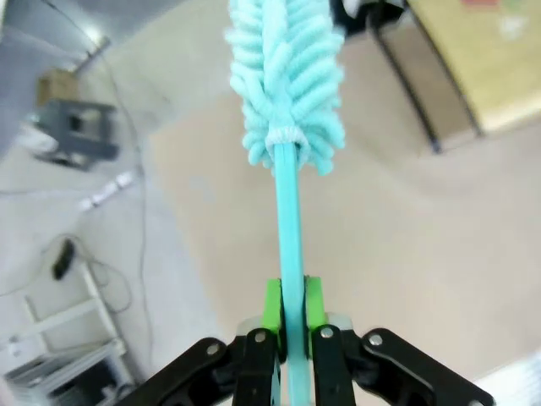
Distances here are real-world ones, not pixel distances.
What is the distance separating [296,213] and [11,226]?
2796mm

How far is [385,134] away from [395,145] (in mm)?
21

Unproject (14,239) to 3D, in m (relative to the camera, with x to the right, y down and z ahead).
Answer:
(-2.130, 0.257, 1.855)

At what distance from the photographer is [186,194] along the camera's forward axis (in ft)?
1.523

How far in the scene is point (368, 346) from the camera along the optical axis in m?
0.094

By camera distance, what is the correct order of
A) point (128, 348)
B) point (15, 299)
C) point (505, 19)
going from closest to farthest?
point (505, 19) < point (128, 348) < point (15, 299)

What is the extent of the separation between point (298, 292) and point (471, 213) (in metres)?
0.362

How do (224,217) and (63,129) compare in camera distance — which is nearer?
(224,217)

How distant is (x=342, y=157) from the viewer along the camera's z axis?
1.343 ft

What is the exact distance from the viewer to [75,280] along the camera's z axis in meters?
1.666

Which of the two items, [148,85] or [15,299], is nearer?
[148,85]

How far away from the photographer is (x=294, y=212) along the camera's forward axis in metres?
0.132

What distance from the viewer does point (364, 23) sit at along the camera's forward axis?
391 mm

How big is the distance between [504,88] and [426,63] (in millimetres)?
188

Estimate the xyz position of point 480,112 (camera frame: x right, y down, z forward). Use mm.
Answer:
(185, -86, 223)

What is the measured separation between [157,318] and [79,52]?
1.831 meters

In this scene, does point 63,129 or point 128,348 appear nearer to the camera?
point 63,129

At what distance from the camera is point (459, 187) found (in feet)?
1.228

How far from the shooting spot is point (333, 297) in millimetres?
424

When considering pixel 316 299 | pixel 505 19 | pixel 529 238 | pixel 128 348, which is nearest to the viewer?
pixel 316 299

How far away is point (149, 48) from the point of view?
1.495 m

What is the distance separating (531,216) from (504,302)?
0.454 feet

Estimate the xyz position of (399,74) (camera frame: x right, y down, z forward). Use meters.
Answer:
(0.177, -0.190, 0.384)
